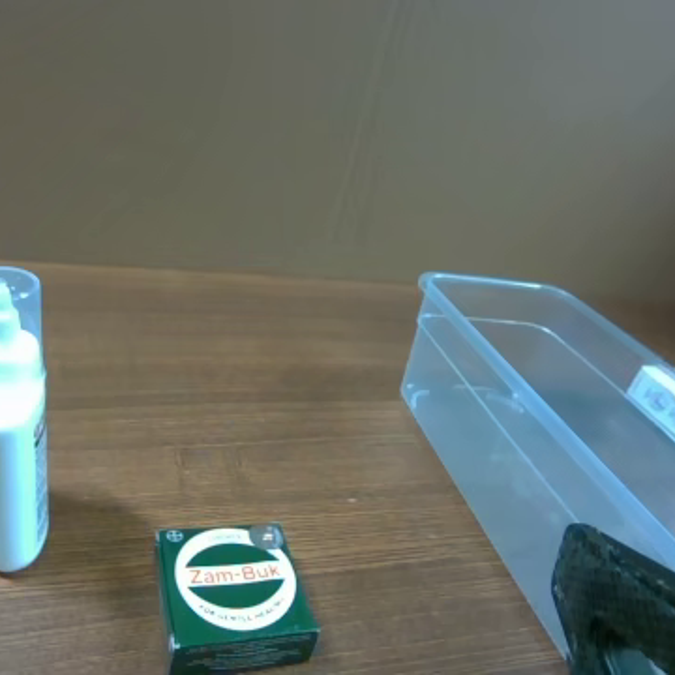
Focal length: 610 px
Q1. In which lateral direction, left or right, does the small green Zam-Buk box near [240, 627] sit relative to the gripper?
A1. I'm going with left.

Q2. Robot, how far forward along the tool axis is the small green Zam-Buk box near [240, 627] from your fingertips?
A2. Approximately 11cm.

